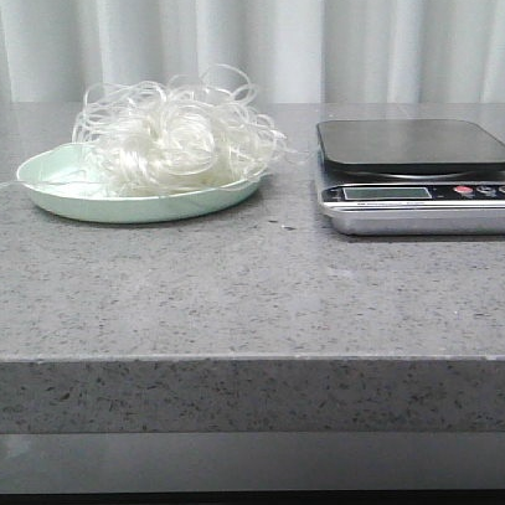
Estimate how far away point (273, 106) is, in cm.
87.2
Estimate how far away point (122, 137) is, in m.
0.410
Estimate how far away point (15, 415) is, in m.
0.267
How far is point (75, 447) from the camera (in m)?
0.296
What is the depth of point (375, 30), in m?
0.870
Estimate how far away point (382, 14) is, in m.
0.849
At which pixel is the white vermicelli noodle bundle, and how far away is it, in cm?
(202, 130), 39.6 cm
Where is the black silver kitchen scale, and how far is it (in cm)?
(377, 178), 42.2 cm
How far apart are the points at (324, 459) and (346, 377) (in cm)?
6.2
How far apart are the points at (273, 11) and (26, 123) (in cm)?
37.8
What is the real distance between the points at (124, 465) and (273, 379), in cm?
9.8
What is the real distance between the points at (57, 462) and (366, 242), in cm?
20.9
